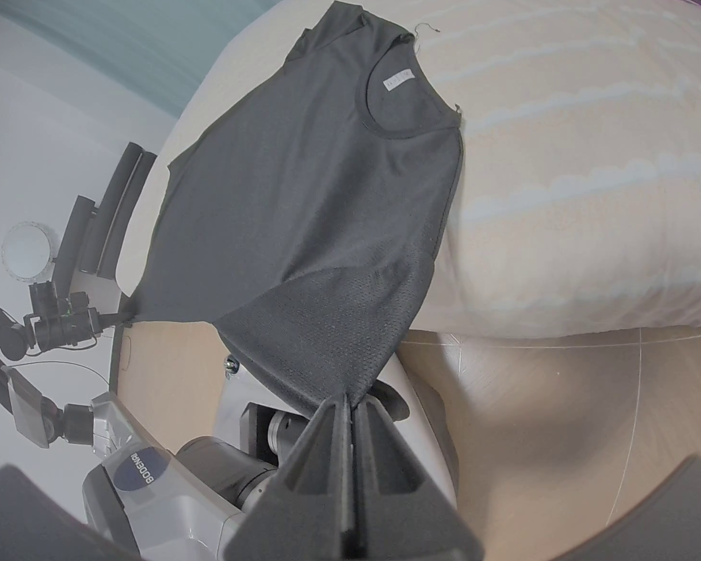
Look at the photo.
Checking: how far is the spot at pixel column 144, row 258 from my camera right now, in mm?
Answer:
488
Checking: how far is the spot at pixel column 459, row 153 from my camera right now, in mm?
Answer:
160
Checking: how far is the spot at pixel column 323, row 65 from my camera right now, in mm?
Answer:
283
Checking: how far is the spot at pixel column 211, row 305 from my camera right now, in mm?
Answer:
263
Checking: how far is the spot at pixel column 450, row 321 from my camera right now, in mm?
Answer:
195
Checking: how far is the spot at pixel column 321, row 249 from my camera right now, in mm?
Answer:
195
